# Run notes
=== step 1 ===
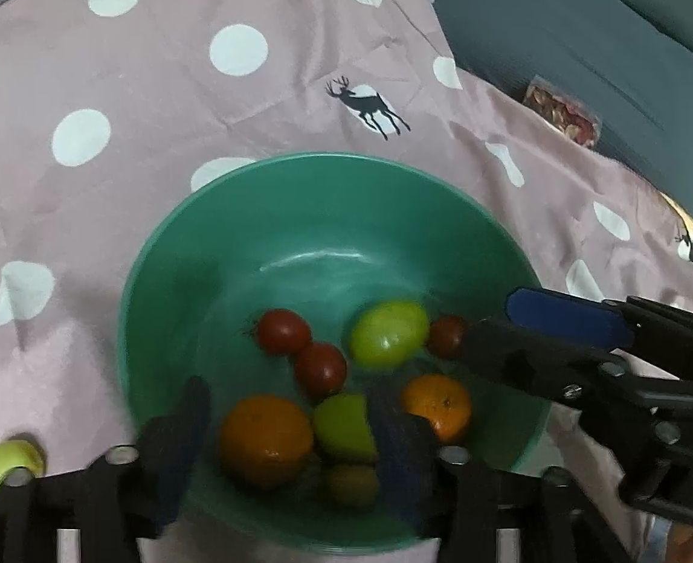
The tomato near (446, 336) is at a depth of 21.9 centimetres.
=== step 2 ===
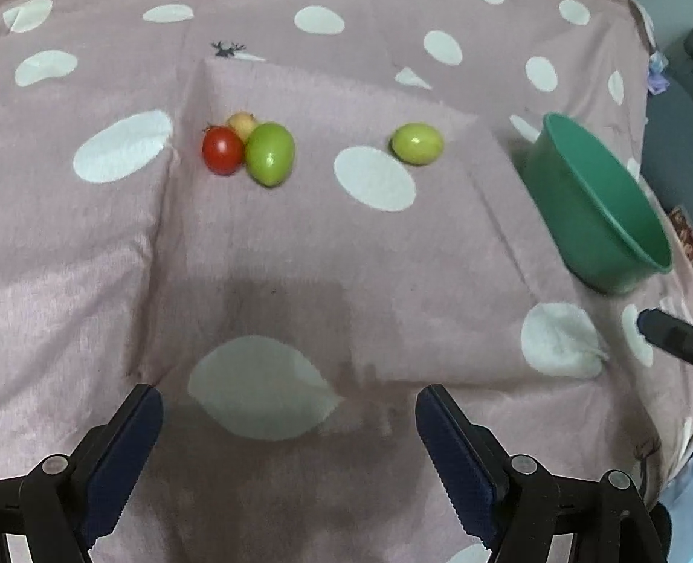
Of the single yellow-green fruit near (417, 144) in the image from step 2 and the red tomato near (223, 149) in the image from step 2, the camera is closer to the red tomato.
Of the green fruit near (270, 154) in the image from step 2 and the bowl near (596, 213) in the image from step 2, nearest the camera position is the green fruit.
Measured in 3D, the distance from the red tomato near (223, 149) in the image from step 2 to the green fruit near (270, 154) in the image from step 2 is 3.0 centimetres.
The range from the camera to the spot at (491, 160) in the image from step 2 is 31.3 centimetres.
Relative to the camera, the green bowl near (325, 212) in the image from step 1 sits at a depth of 24.0 centimetres.
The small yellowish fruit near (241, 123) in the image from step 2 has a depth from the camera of 23.2 centimetres.
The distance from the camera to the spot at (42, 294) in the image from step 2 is 13.1 centimetres.
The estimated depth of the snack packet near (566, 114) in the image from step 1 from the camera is 42.2 centimetres.
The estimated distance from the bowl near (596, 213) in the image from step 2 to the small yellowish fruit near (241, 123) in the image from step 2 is 28.4 centimetres.
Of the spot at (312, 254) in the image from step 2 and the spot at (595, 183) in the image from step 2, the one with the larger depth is the spot at (595, 183) in the image from step 2.
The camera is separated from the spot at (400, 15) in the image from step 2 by 46.2 centimetres.
